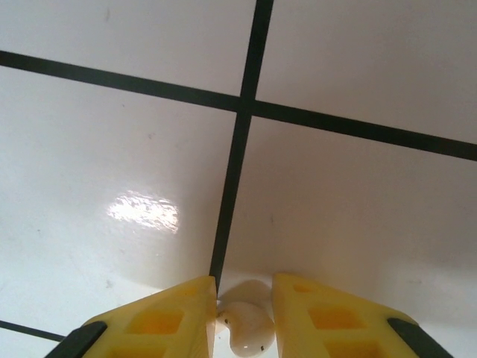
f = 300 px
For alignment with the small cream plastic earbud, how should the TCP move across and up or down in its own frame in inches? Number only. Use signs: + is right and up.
0.1, -0.3

